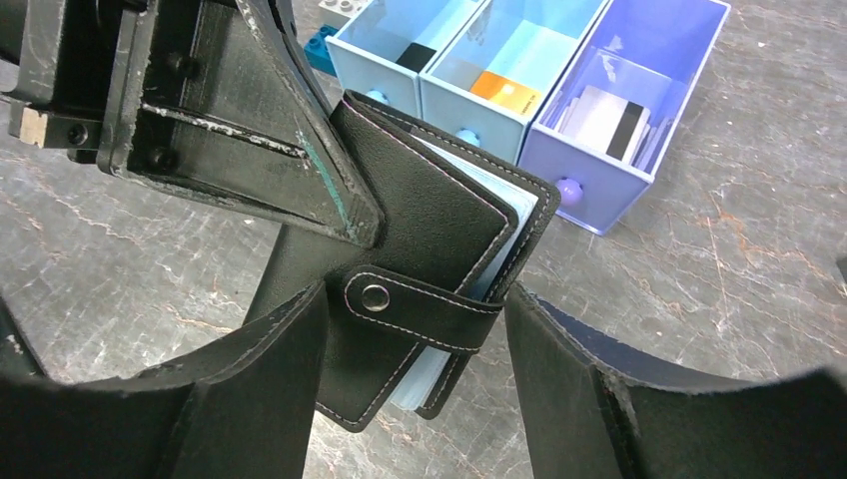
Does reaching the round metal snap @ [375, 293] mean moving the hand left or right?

Left.

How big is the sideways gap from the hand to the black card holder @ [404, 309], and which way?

0.4 centimetres to the left.

